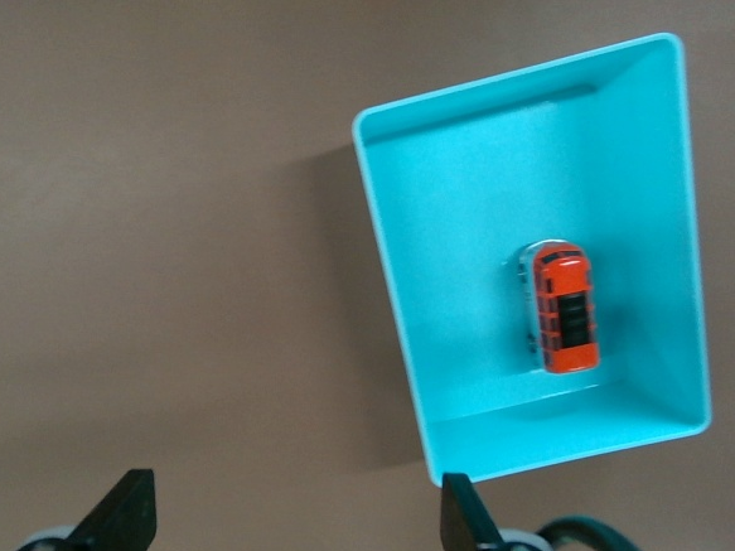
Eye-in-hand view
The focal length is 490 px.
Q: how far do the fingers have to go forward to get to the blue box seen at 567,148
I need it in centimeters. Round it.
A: I'd say 31 cm.
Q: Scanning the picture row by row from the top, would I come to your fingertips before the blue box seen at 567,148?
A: No.
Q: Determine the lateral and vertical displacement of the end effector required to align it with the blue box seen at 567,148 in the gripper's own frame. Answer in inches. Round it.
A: Move 9 in to the right and 7 in up.
